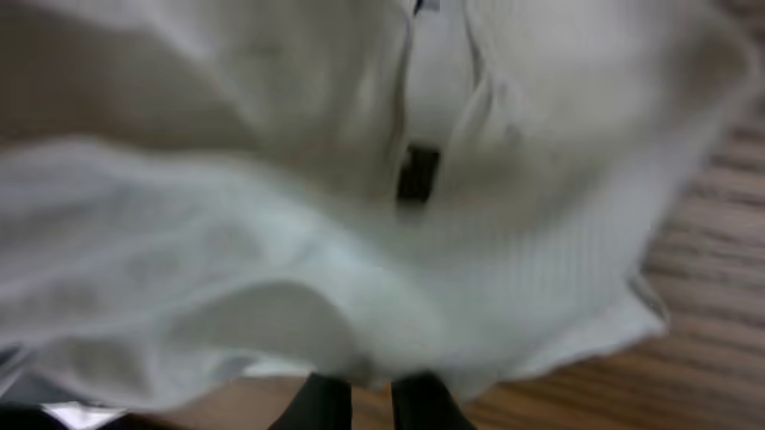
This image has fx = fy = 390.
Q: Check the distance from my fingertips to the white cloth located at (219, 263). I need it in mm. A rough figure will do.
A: 45 mm from the fingertips.
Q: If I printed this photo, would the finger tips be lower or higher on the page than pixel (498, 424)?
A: The finger tips are higher in the photo.
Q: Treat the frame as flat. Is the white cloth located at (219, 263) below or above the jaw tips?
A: In the frame, the white cloth located at (219, 263) is above the jaw tips.
